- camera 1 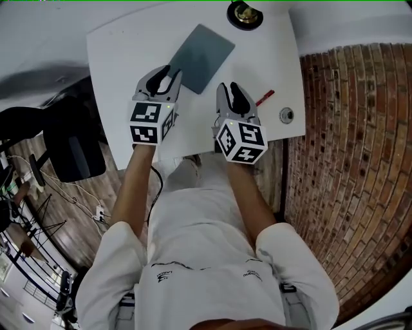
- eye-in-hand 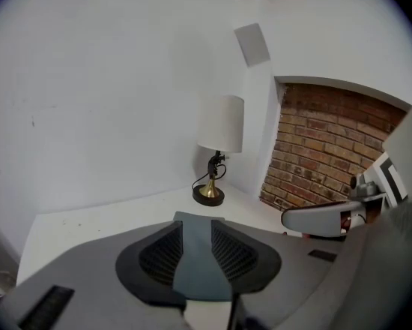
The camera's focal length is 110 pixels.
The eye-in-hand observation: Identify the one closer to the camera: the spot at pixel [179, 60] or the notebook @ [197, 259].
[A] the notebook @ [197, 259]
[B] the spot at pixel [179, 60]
[A] the notebook @ [197, 259]
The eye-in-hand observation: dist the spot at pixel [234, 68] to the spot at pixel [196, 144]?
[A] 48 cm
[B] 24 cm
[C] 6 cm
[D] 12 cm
[A] 48 cm
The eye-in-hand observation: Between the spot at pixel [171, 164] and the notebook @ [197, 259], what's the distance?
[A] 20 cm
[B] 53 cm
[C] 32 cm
[C] 32 cm
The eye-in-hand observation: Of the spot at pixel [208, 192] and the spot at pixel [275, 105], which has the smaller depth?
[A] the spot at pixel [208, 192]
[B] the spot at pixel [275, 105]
[A] the spot at pixel [208, 192]
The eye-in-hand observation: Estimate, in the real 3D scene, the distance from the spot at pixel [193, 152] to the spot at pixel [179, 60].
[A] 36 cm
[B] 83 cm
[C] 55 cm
[A] 36 cm
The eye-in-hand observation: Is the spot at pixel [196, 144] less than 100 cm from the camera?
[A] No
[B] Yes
[B] Yes
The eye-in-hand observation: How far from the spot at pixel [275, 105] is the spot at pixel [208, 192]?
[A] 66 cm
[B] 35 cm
[A] 66 cm
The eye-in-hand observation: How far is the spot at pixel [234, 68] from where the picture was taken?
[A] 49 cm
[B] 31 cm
[A] 49 cm
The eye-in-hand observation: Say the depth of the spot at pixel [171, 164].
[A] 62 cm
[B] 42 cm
[B] 42 cm
